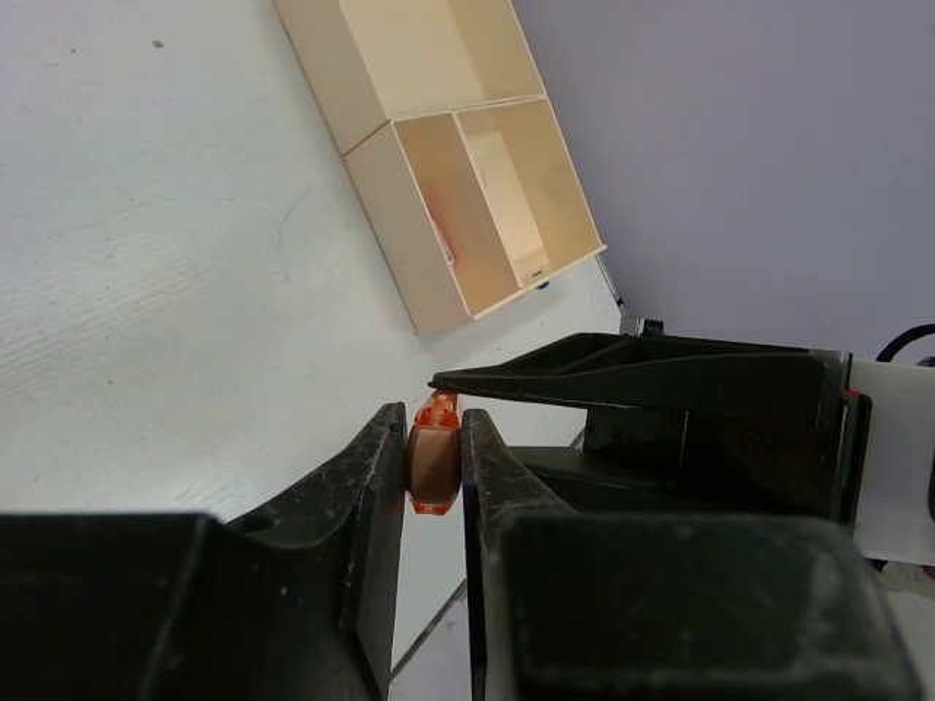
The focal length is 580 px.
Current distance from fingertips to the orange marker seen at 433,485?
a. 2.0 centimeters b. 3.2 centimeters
a
